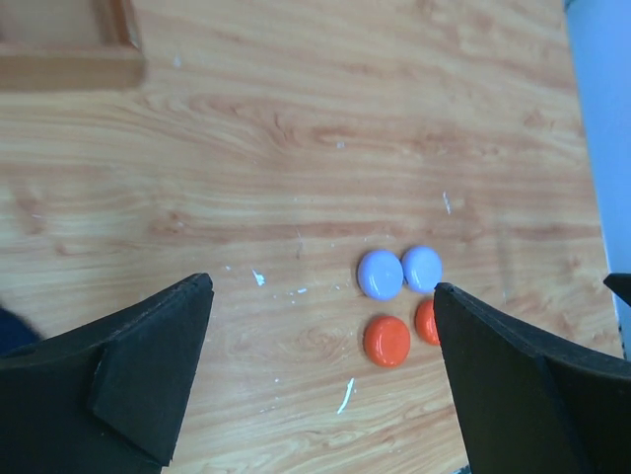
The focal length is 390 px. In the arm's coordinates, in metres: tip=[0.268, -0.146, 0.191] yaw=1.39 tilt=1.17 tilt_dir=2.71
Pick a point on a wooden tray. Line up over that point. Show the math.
Wooden tray: at (49, 61)
Where the gripper would land: (206, 306)
Offset right in the picture ≈ -0.121 m
Offset up in the picture ≈ 0.141 m
Picture right, in the arm's axes = (cos(yaw), sin(yaw)) = (cos(1.39), sin(1.39)) = (0.180, 0.984)
Picture up, in the arm's axes = (-sin(yaw), cos(yaw)) = (-0.984, 0.180)
Move = offset right * picture right + offset up * picture up = -0.121 * (0.180, 0.984) + 0.141 * (-0.984, 0.180) = (-0.161, -0.094) m
Target = tip + move = (0.268, -0.146) + (-0.161, -0.094) = (0.107, -0.240) m
Distance to move = sqrt((-0.161)^2 + (-0.094)^2) = 0.186 m
Lined up already (within 0.02 m)? 0.186 >= 0.02, so no
